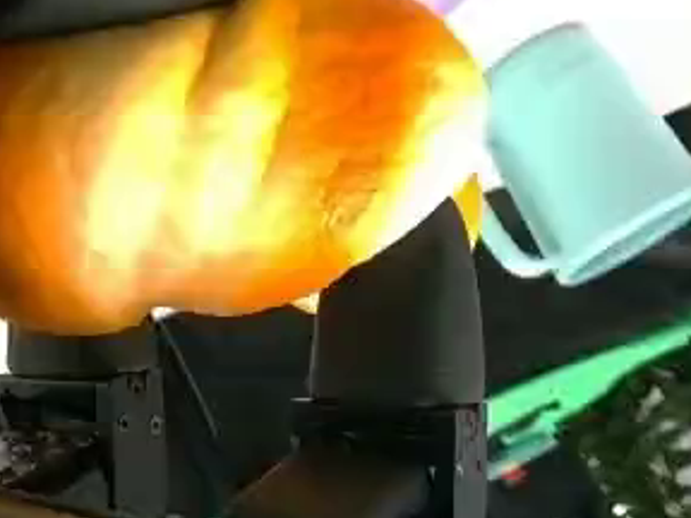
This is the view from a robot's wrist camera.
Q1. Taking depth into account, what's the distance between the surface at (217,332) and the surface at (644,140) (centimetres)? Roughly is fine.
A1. 51

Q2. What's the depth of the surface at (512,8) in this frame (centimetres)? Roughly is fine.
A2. 38

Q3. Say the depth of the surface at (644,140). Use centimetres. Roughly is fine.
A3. 41

